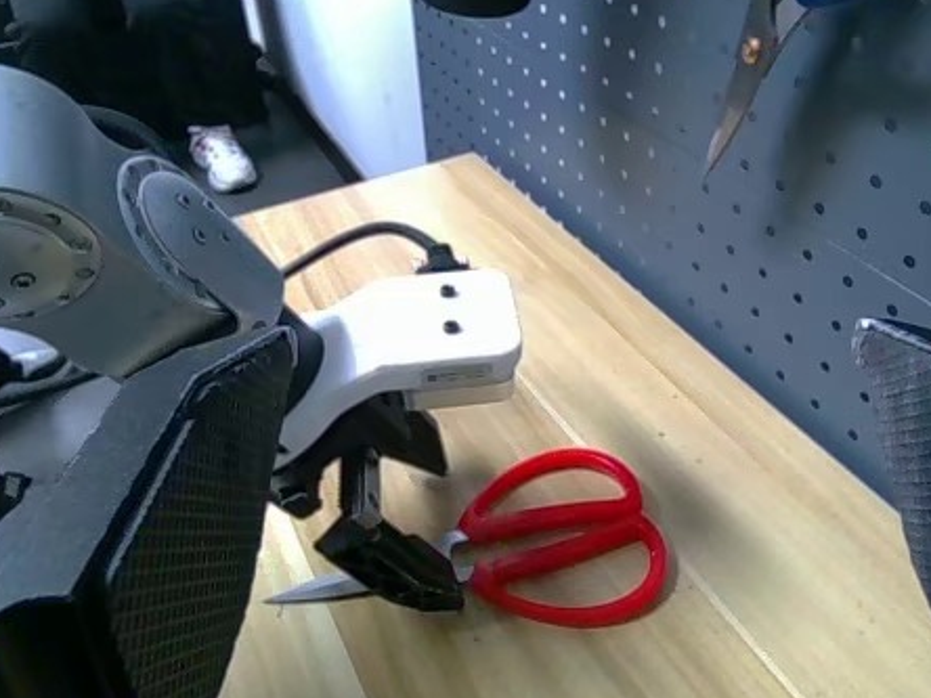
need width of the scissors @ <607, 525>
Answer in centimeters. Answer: Around 8.3 centimeters, I'd say.
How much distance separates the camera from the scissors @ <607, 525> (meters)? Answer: It's 0.361 meters away.
